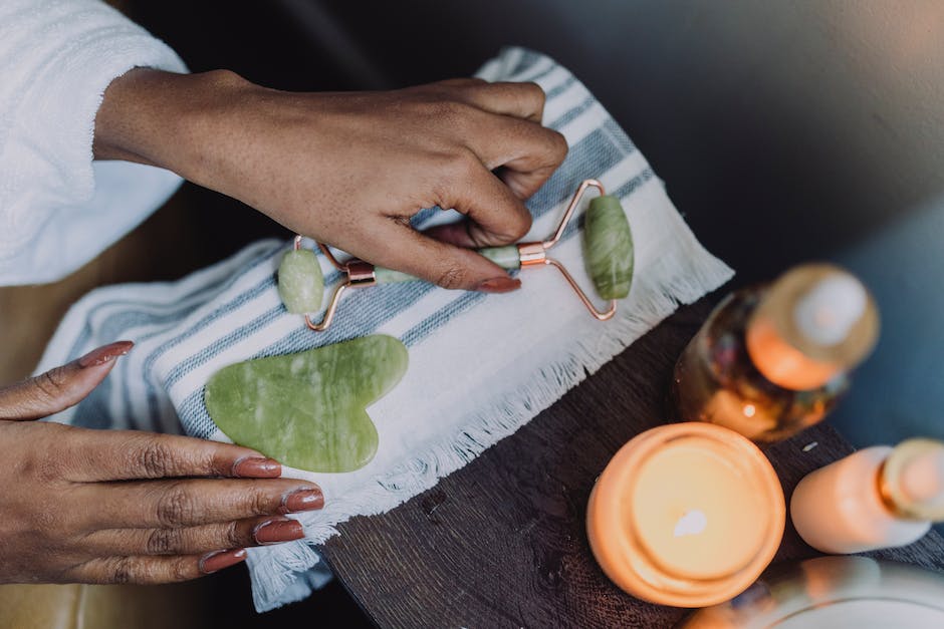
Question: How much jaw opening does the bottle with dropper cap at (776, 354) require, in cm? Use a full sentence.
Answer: For the bottle with dropper cap at (776, 354), the width is 5.1 centimetres.

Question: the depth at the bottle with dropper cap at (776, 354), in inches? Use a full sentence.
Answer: The bottle with dropper cap at (776, 354) is at a depth of 13.3 inches.

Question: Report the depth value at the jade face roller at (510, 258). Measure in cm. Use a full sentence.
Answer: From the lens, the jade face roller at (510, 258) is about 42.9 centimetres away.

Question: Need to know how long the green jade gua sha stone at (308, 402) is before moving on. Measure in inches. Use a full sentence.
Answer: Along its longest axis, the green jade gua sha stone at (308, 402) measures 3.1 inches.

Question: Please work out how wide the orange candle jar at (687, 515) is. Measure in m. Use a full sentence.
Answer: The width of the orange candle jar at (687, 515) is 0.071 metres.

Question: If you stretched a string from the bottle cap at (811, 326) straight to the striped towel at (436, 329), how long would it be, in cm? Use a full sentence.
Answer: The 3D distance between the bottle cap at (811, 326) and the striped towel at (436, 329) comes to 16.7 centimetres.

